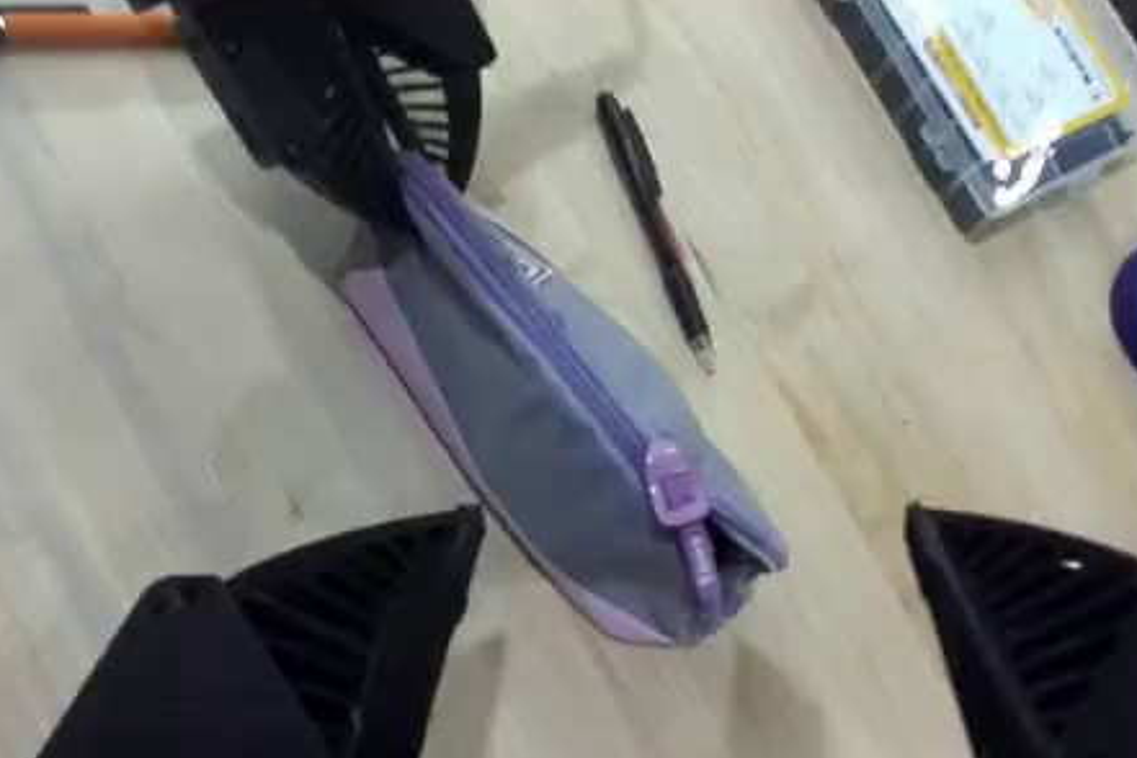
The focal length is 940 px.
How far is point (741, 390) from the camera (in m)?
0.441
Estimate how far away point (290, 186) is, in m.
0.411
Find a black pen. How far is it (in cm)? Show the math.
Pixel: (656, 223)
Edge pixels: (609, 93), (710, 371)
Size in the image = √((710 − 609)² + (371 − 93)²) = 296 px
Real size ≈ 14.2 cm
Distance = focal length × real size / size in the image = 940 × 14.2 / 296 = 45.1 cm
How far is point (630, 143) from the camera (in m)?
0.447
